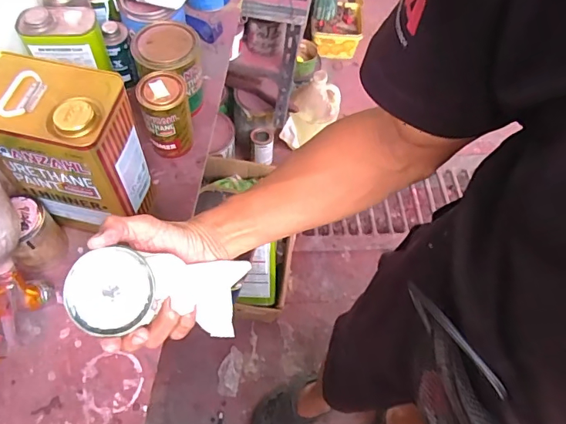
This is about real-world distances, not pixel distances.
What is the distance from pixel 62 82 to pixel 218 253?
25.9 centimetres

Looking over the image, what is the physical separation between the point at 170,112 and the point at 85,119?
18.8cm

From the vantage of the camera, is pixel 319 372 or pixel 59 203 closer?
pixel 59 203

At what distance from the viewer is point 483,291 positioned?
365 mm

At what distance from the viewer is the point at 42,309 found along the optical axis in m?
0.59

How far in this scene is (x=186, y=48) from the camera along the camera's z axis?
2.193 ft

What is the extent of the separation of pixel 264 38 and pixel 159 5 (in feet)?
1.63

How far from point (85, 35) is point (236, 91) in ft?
2.67

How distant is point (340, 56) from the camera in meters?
1.82

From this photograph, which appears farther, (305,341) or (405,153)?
(305,341)

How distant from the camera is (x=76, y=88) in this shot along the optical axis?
0.47 metres

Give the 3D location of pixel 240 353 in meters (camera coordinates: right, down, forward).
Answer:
(-0.123, 0.401, 1.284)

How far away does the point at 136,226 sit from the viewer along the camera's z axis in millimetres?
408

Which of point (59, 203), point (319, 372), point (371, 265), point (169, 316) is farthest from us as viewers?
point (371, 265)

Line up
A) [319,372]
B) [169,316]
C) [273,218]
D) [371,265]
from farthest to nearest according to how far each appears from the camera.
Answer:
1. [371,265]
2. [319,372]
3. [273,218]
4. [169,316]

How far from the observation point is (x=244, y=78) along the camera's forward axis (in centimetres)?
135.0

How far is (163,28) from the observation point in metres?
0.69

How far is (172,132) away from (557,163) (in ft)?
1.78

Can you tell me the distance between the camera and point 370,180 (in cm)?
43.1

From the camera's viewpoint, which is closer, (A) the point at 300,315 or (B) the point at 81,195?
(B) the point at 81,195

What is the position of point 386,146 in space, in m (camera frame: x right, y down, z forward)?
(0.092, -0.060, 0.415)

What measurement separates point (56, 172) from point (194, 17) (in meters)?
0.53

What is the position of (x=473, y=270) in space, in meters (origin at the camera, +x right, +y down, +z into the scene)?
(0.149, 0.046, 0.376)
